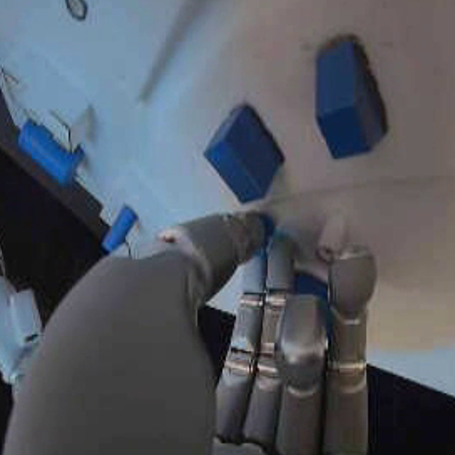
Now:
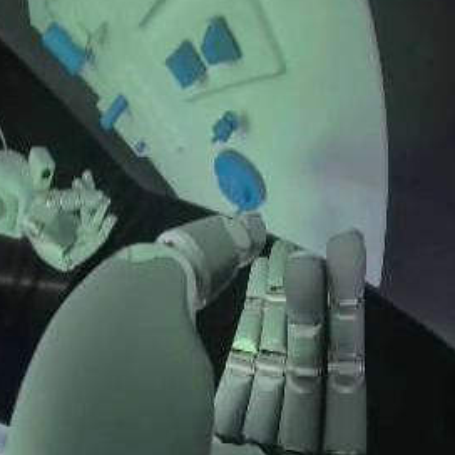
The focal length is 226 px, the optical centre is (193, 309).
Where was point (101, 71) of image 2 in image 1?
[98, 174]
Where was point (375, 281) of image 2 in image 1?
out of view
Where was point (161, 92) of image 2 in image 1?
[183, 200]
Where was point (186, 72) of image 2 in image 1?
[252, 173]
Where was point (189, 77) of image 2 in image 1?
[259, 183]
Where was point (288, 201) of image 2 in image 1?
[388, 339]
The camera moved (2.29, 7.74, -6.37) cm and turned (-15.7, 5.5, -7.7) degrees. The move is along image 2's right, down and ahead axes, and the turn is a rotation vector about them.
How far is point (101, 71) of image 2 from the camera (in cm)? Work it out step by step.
In image 1: (98, 174)
Lens distortion: too large to triangulate
Estimated depth ≈ 21.8 cm
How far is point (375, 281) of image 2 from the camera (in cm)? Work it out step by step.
In image 1: out of view, so can't triangulate
Estimated depth ≈ 16.6 cm
